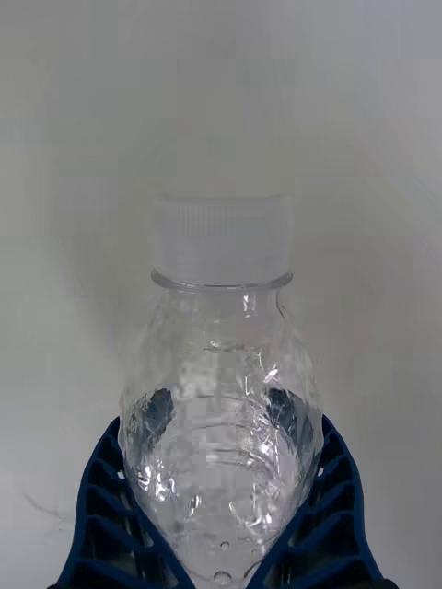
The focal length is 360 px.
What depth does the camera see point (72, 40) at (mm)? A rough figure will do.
The camera is 162 mm from point (72, 40).
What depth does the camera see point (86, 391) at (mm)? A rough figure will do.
The camera is 187 mm from point (86, 391).
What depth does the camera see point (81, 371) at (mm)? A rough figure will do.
The camera is 186 mm from point (81, 371).
